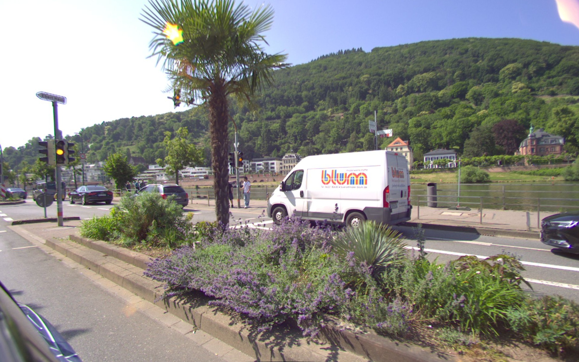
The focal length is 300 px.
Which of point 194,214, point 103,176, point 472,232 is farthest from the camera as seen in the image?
point 103,176

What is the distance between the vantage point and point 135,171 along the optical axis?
34.0m

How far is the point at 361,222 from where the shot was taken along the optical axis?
8754 mm

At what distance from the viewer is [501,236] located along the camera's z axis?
8698 millimetres

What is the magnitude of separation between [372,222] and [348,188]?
1.18 metres

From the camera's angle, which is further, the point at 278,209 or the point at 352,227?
the point at 278,209

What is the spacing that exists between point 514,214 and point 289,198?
8.48 metres

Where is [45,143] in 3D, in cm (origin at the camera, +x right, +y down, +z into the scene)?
(-854, -126, 1075)

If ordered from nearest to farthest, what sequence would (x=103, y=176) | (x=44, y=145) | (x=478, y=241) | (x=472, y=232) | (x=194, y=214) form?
(x=194, y=214) → (x=478, y=241) → (x=472, y=232) → (x=44, y=145) → (x=103, y=176)

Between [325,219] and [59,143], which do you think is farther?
[59,143]

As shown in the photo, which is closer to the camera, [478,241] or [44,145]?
[478,241]

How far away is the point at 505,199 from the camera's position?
12.5 m

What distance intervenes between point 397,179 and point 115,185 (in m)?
32.8

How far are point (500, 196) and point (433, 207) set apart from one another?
2542 mm

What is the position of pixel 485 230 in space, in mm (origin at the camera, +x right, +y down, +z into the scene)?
(6061, 1473, 9076)

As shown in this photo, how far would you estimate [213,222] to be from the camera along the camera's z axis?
12114mm

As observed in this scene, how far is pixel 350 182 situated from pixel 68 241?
7.43 meters

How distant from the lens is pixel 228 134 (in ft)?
16.4

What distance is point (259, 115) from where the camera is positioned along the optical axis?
4916 mm

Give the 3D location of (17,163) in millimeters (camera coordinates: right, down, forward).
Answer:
(-42807, -2611, 48174)

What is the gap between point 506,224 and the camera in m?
9.49

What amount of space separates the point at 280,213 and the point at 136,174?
28871mm

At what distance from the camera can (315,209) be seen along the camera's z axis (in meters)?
9.74
